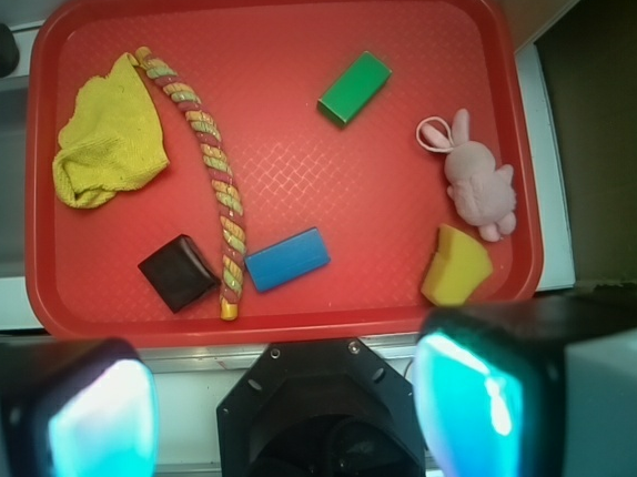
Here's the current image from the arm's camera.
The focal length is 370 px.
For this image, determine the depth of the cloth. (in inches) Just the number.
10.1

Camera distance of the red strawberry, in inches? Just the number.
Not visible

